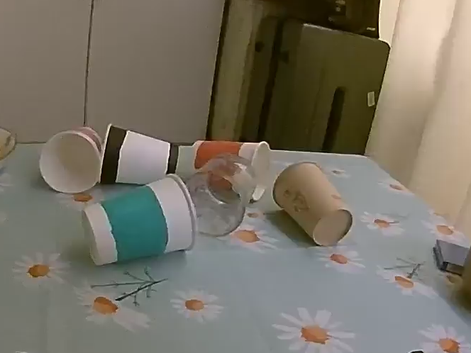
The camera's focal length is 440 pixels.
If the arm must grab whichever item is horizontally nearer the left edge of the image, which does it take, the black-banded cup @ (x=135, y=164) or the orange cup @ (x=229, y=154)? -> the black-banded cup
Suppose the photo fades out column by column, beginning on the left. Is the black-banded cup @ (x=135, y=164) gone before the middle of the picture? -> yes
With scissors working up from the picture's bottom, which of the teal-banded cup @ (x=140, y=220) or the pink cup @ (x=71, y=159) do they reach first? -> the teal-banded cup
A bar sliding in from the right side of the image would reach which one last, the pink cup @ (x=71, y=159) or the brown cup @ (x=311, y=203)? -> the pink cup
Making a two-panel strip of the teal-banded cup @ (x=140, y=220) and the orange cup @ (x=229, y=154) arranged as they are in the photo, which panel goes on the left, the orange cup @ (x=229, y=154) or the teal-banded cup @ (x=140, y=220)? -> the teal-banded cup
